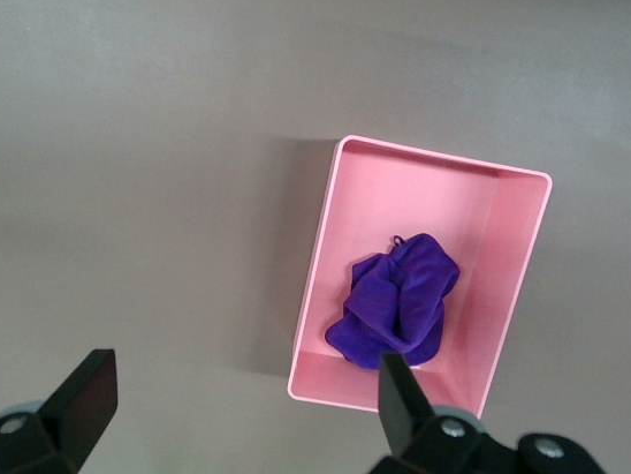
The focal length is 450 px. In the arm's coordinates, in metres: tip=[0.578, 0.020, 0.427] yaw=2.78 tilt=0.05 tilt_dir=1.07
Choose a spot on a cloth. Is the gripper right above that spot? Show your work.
Cloth: pixel (392, 307)
Going straight down, the gripper lands at: (272, 191)
Gap right in the picture ≈ 0.152 m
Gap up in the picture ≈ -0.144 m
Picture right, in the arm's axes = (cos(yaw), sin(yaw)) = (cos(2.78), sin(2.78)) = (-0.935, 0.354)
Picture up, in the arm's axes = (-sin(yaw), cos(yaw)) = (-0.354, -0.935)
Move = gap right × picture right + gap up × picture up = 0.152 × (-0.935, 0.354) + (-0.144) × (-0.354, -0.935) = (-0.091, 0.188) m
New position = tip + move = (0.578, 0.020) + (-0.091, 0.188) = (0.487, 0.208) m
Length of the move = √((-0.091)² + 0.188²) = 0.209 m
Lined up (within 0.02 m)? 0.209 ≥ 0.02, so no
